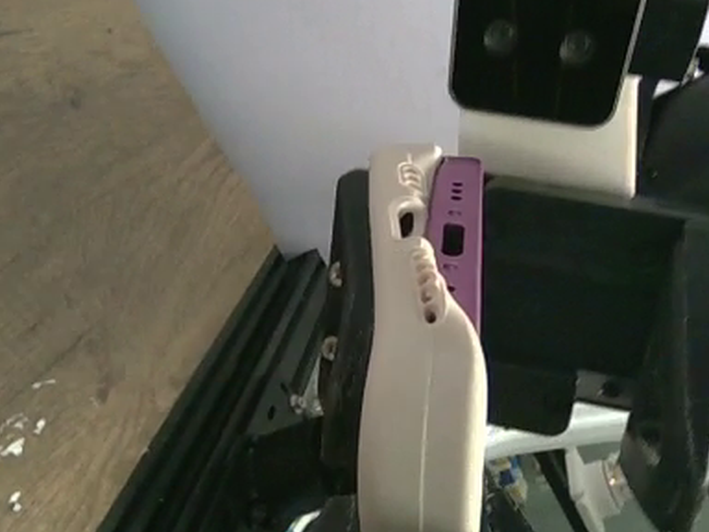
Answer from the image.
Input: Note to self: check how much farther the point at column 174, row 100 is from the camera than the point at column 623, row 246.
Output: 46.6 cm
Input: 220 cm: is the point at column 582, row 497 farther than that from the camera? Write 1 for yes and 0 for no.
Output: 0
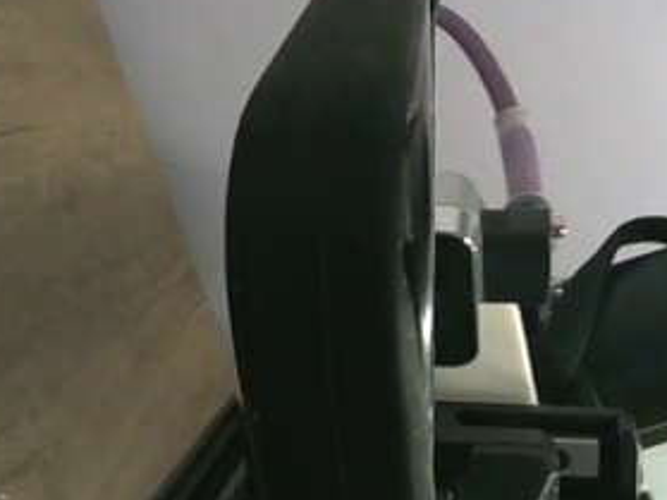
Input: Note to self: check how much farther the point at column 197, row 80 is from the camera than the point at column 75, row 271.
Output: 20.1 cm
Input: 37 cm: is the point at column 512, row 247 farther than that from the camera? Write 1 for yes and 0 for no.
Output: 0
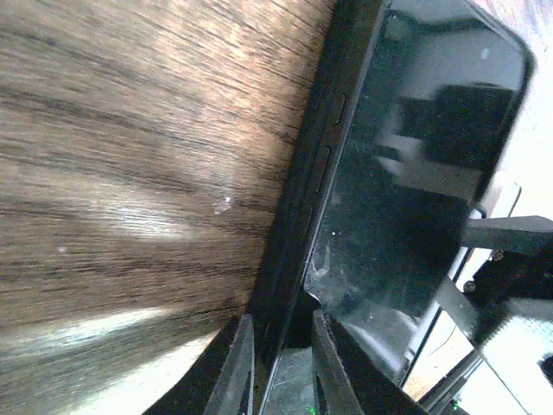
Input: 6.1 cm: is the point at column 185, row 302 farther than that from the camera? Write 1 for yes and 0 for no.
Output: 1
